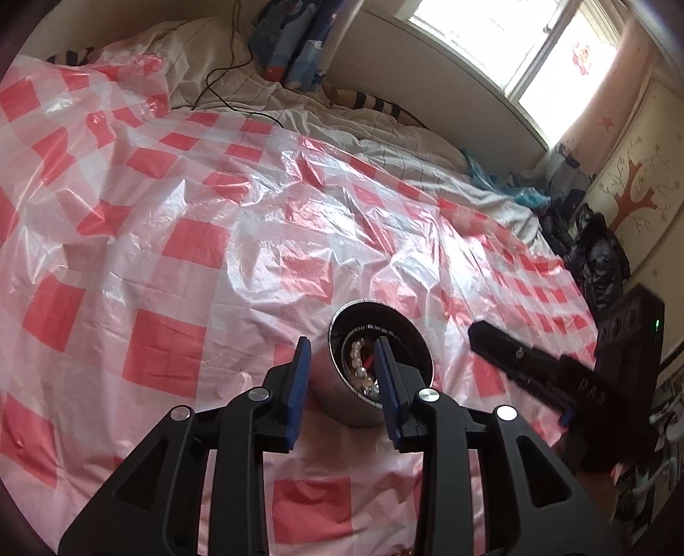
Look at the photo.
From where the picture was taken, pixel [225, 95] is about 18 in away.
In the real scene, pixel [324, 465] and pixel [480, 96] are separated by 49 in, point to point.
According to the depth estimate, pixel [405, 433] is 3 in from the camera.
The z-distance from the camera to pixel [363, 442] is 7 in.
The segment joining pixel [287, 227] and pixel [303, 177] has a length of 5 in.
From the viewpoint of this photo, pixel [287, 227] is 12 in away.
